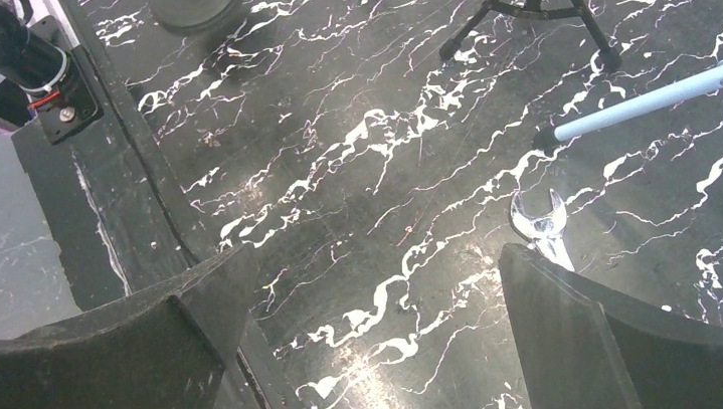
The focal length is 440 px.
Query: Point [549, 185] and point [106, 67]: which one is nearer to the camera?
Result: Point [549, 185] is nearer.
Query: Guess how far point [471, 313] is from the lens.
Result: Somewhere near 14.3 in.
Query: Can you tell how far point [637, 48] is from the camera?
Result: Depth: 15.7 in.
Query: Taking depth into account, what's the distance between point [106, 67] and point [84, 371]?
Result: Best guess: 23.3 in.
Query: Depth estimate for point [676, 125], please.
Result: Close to 14.5 in.
